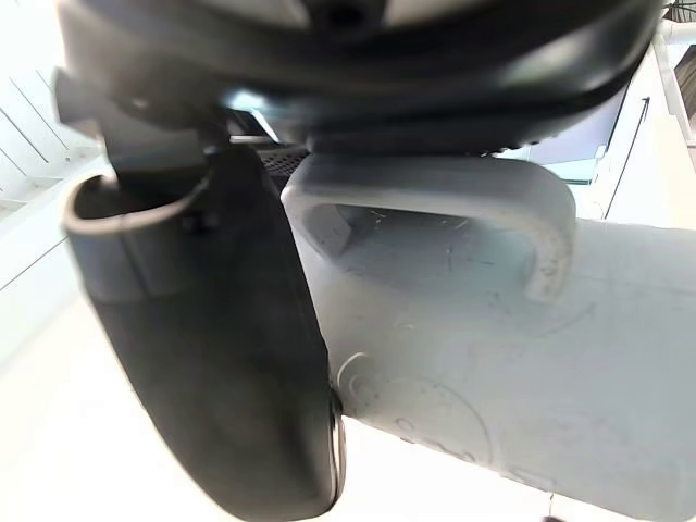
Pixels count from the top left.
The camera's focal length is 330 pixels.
How much distance separates the camera from the spot at <51, 353>? No need to be exact. Tell me briefly.
Answer:
Approximately 1.11 m.
How much distance separates the camera from the spot at <326, 451>? No need to be exact. Tell me briefly.
Answer:
Approximately 0.08 m.
How much distance separates the camera from the spot at <418, 352>? No need to be exact. Tell me briefly.
Answer:
Approximately 0.08 m.
How much distance separates the camera from the spot at <649, 386>? No need to be exact. Tell me briefly.
Answer:
Approximately 0.07 m.
How much distance separates the camera from the spot at <151, 46>? No need to be exact. Tell me briefly.
Answer:
Approximately 0.04 m.
